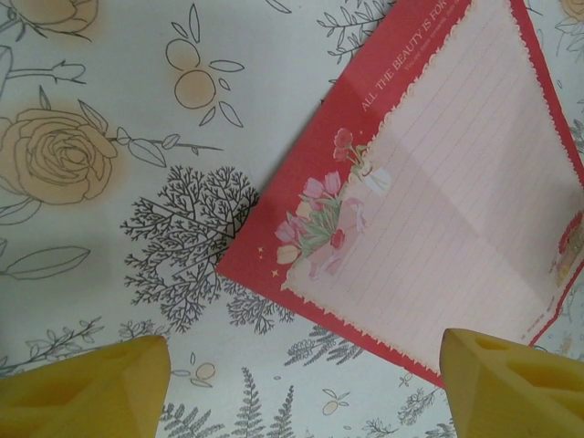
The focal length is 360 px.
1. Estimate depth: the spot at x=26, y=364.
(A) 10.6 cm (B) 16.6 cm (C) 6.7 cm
(A) 10.6 cm
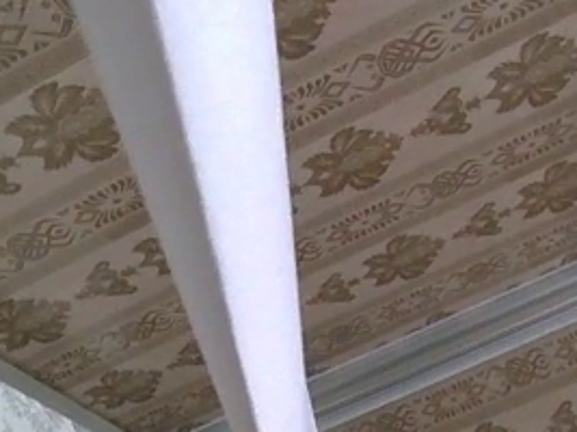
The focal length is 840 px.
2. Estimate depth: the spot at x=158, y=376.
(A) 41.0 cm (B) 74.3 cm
(B) 74.3 cm
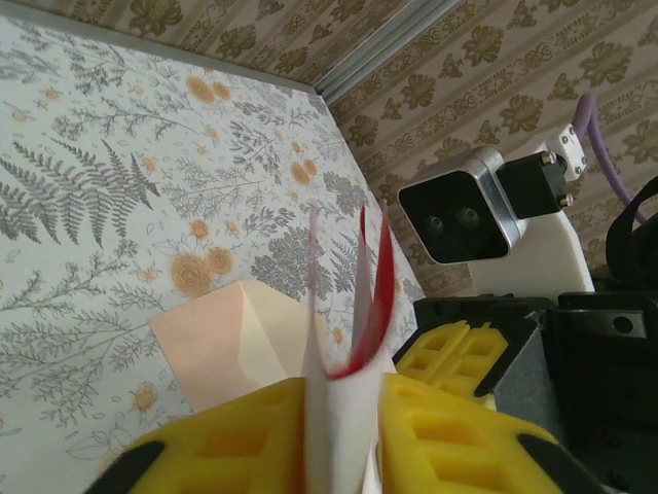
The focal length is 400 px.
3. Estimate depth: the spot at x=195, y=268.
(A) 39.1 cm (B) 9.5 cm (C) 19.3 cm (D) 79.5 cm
(A) 39.1 cm
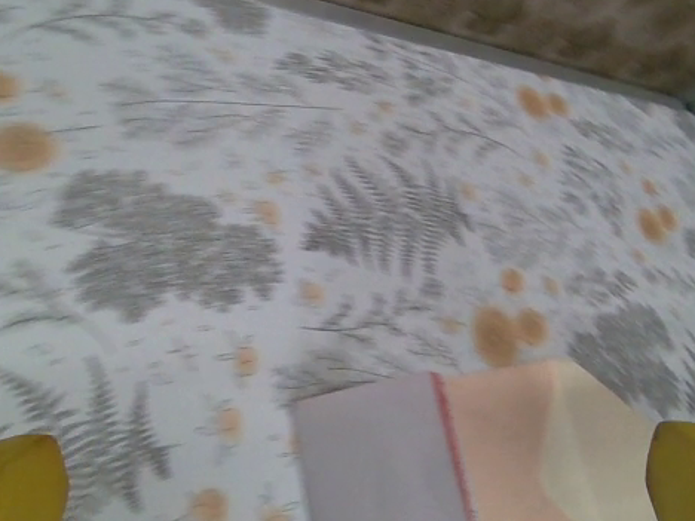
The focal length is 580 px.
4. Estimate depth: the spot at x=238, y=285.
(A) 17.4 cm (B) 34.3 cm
(B) 34.3 cm
